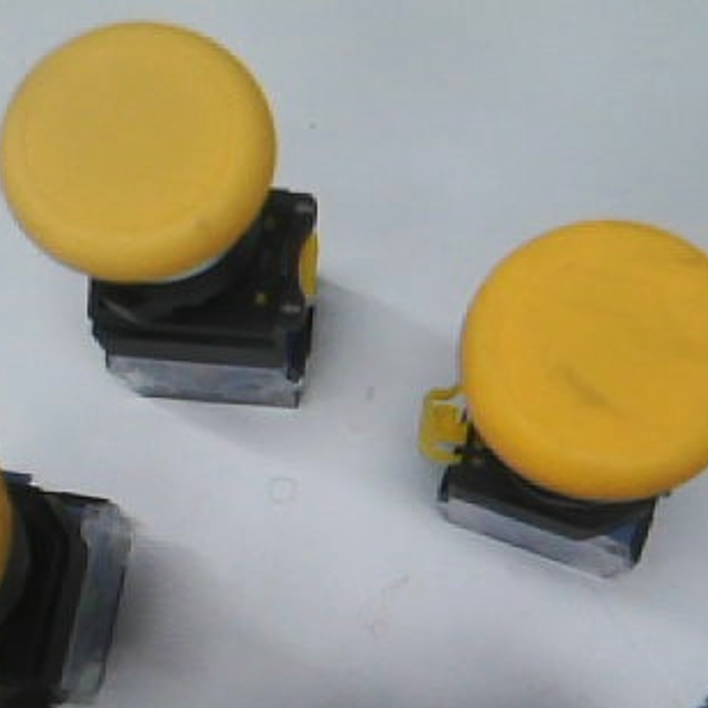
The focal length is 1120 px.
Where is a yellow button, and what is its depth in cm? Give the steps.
Pixel: (608, 339)
Edges: (608, 221), (608, 499)
Span in the image = 499 − 221 = 278 px
Real span ≈ 3.7 cm
Distance from the camera = focal length × real span / span in the image = 1120 × 3.7 / 278 = 14.9 cm
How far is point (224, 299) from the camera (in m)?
0.19
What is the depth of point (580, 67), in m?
0.24
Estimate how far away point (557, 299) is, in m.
0.15
